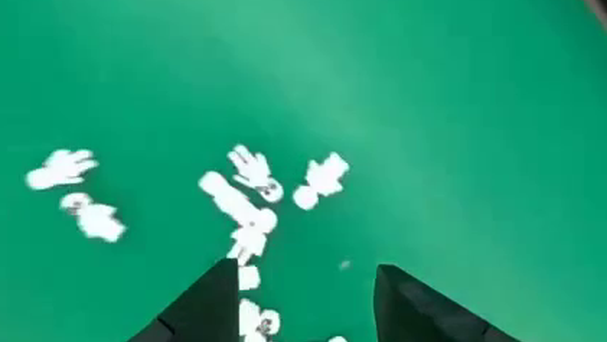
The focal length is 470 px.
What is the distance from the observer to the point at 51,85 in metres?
0.267

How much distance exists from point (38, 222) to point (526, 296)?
12.21 inches

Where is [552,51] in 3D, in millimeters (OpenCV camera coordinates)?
(151, -72, 302)

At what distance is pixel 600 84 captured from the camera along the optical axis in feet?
0.995

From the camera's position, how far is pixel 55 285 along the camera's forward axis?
27.3 cm

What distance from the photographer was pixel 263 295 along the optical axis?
291 millimetres

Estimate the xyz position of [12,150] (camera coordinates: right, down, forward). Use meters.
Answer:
(-0.176, -0.012, 0.267)

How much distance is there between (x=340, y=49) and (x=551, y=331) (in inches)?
8.82

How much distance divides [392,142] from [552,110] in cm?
10.0

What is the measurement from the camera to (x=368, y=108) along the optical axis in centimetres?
29.8

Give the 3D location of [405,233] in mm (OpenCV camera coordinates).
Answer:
(64, 40, 300)

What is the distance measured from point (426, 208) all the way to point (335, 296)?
8.0cm

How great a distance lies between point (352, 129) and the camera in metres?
0.298

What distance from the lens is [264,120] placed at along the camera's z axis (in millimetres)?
293

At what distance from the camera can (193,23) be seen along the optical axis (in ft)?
0.957

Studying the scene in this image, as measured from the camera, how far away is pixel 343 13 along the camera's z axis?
0.296 metres

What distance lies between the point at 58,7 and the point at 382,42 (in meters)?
0.194

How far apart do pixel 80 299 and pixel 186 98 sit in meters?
0.141
